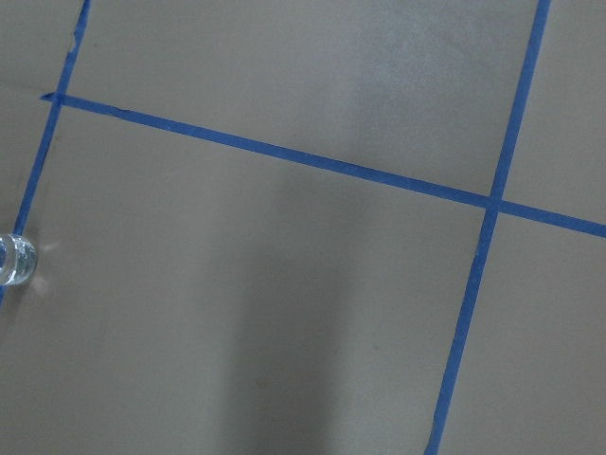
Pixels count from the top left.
Report the depth value at the surface at 64,110. No need to be exact.
roughly 41 cm
So how far away from us is the surface at 297,36 in this picture? No need to be exact.
roughly 39 cm
Checking: how far is the surface at 218,34 from my camera right now? No need to be exact.
roughly 40 cm
I need to know: is the surface at 302,363 over 90 cm from the camera? Reply YES or NO.
NO
How far is the surface at 393,428 from me, looking through this camera? No need to be exact.
roughly 36 cm
Using depth, how far is the surface at 393,428 from the surface at 405,19? No need to be exact.
roughly 35 cm
What is the true 3D distance from the surface at 475,156 to the surface at 218,34? No need to be exact.
roughly 25 cm
Does the surface at 475,156 fall at a range of less than 70 cm from the camera? Reply YES or NO.
YES
